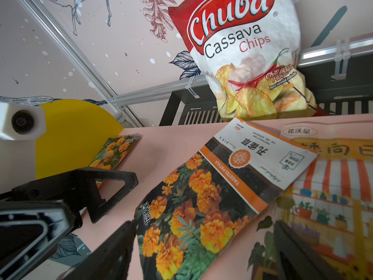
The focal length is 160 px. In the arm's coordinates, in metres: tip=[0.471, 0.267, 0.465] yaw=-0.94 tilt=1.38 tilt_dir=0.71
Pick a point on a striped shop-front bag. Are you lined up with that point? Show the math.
Striped shop-front bag: pixel (365, 194)
Spot straight below the gripper: (224, 252)
Error right in the picture ≈ 0.101 m
Error up in the picture ≈ 0.016 m
Picture right, in the arm's axes = (cos(yaw), sin(yaw)) = (cos(-0.94), sin(-0.94)) = (0.590, -0.808)
Picture up, in the arm's axes = (-sin(yaw), cos(yaw)) = (0.808, 0.590)
Move = error right × picture right + error up × picture up = 0.101 × (0.590, -0.808) + 0.016 × (0.808, 0.590) = (0.073, -0.072) m
New position = tip + move = (0.471, 0.267) + (0.073, -0.072) = (0.544, 0.195) m
Length of the move = √(0.073² + (-0.072)²) = 0.103 m
Lined up (within 0.02 m)? 0.103 ≥ 0.02, so no
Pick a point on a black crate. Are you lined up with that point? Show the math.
Black crate: pixel (365, 91)
Spot straight below the gripper: (224, 252)
Error right in the picture ≈ 0.215 m
Error up in the picture ≈ 0.170 m
Picture right, in the arm's axes = (cos(yaw), sin(yaw)) = (cos(-0.94), sin(-0.94)) = (0.590, -0.808)
Picture up, in the arm's axes = (-sin(yaw), cos(yaw)) = (0.808, 0.590)
Move = error right × picture right + error up × picture up = 0.215 × (0.590, -0.808) + 0.170 × (0.808, 0.590) = (0.264, -0.073) m
New position = tip + move = (0.471, 0.267) + (0.264, -0.073) = (0.735, 0.194) m
Length of the move = √(0.264² + (-0.073)²) = 0.274 m
Lined up (within 0.02 m)? 0.274 ≥ 0.02, so no
